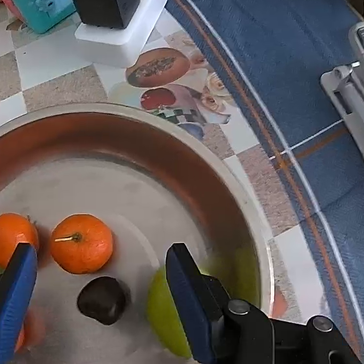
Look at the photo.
The distance from the camera to the dark plum at x=104, y=300 is 0.155m.
Comparing the steel bowl at x=198, y=151 and the spot at pixel x=177, y=37, the smaller distance from the camera belongs to the steel bowl at x=198, y=151.
The spot at pixel x=307, y=295 appears at a camera distance of 0.177m.
In this image, the spot at pixel x=130, y=80 is behind the spot at pixel x=65, y=248 by roughly 0.070m.
The camera is separated from the spot at pixel x=10, y=294 by 0.075m.
